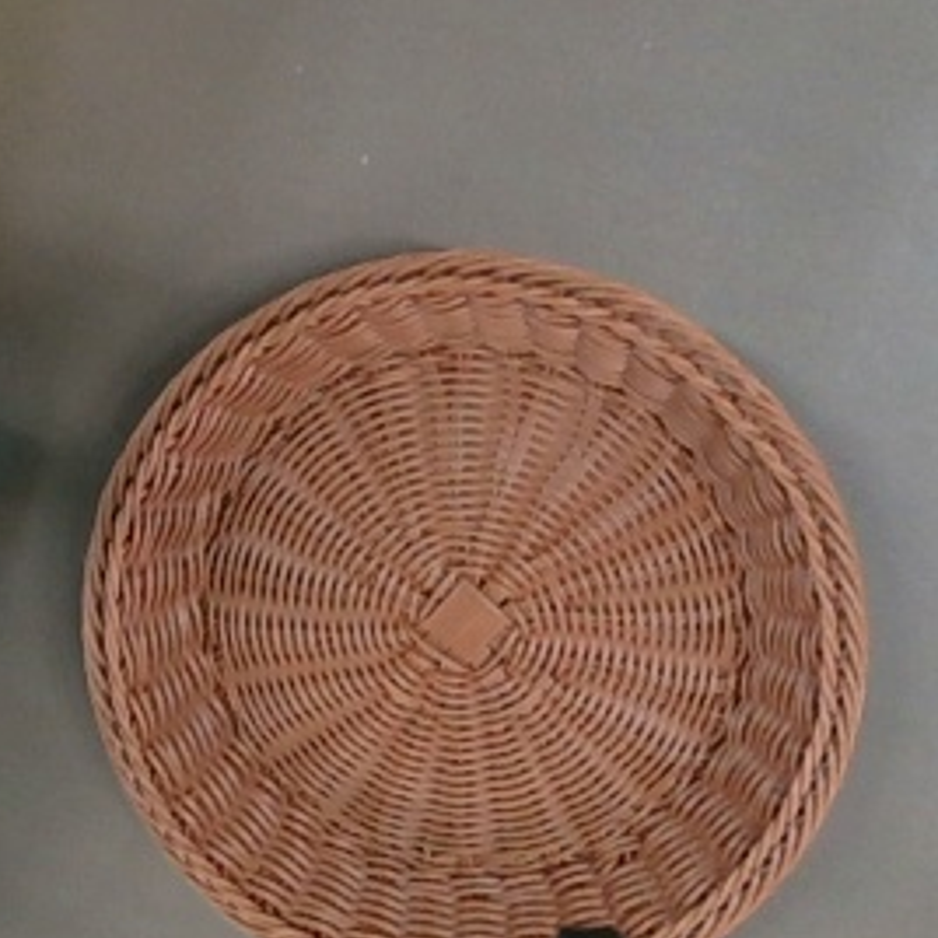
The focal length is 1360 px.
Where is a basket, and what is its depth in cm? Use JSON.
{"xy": [481, 596], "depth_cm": 53.9}
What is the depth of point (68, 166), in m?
0.557
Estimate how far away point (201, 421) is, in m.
0.517
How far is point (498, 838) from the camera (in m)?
0.559
